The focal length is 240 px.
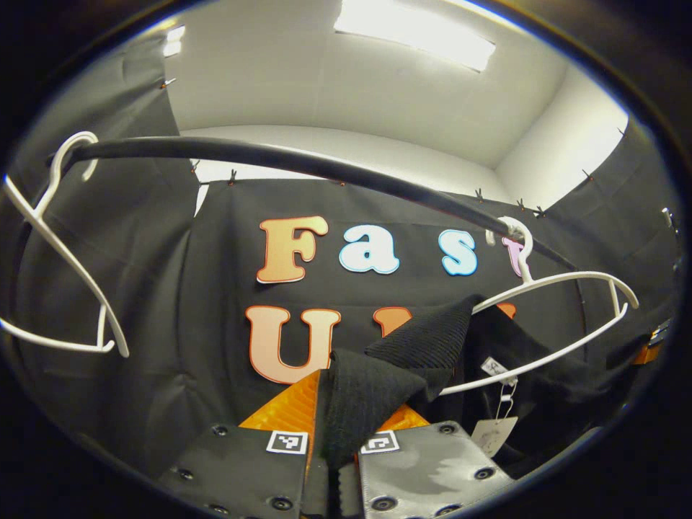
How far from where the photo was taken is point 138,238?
0.551 m

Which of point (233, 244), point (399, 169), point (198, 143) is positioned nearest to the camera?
point (198, 143)

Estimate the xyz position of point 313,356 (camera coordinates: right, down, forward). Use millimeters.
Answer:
(-102, 359, 685)

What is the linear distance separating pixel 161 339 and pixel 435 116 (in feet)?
8.400

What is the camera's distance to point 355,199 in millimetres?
1006

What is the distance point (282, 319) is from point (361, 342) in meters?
0.279

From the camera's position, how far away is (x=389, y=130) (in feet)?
6.003

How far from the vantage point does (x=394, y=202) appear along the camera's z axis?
102.1cm

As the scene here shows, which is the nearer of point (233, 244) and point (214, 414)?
point (214, 414)

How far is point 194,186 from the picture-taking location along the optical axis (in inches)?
35.78

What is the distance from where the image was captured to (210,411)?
1.791ft

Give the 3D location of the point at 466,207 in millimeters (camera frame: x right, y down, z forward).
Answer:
(113, -55, 190)

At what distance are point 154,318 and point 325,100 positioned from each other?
2.075 metres

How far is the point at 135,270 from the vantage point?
52.4 cm

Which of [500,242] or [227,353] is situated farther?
[500,242]

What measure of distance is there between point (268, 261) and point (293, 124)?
175.0 centimetres

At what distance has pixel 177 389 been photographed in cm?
51.9
